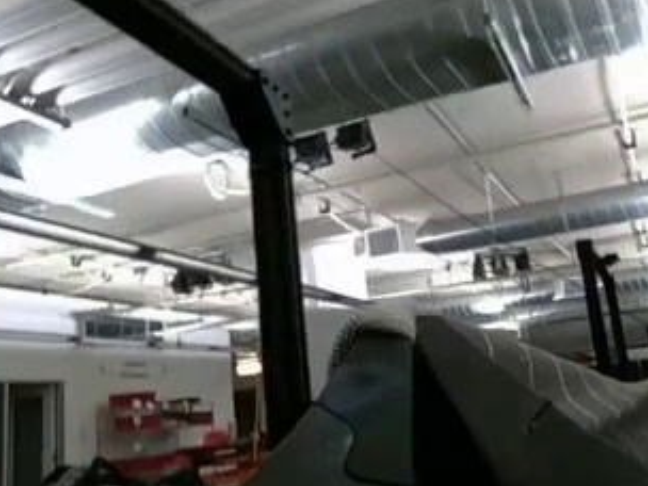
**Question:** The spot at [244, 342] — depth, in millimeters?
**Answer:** Approximately 5413 millimeters.

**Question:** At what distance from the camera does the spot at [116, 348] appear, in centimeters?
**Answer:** Approximately 515.2 centimeters.

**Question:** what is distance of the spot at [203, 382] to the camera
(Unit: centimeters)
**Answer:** Approximately 526.7 centimeters.

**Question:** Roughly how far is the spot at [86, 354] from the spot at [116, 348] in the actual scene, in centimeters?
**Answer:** Approximately 21.2 centimeters.

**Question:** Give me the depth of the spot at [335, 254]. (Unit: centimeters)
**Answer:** Approximately 525.9 centimeters.

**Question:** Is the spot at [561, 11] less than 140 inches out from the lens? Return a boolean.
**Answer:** True

